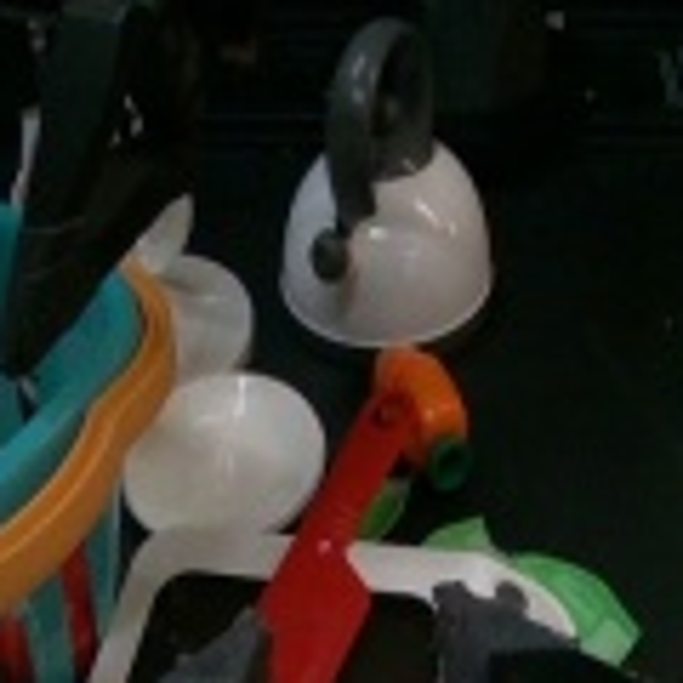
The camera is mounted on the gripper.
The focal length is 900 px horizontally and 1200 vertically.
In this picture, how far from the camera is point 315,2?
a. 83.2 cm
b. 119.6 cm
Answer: a
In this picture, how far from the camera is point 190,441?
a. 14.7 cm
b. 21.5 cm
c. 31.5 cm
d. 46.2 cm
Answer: d
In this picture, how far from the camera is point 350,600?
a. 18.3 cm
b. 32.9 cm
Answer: b
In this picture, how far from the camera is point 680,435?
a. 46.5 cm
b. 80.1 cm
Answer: a
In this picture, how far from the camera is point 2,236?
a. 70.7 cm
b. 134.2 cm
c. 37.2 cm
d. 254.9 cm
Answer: c
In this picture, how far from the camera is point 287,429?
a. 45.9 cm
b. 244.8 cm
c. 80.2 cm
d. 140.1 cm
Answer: a
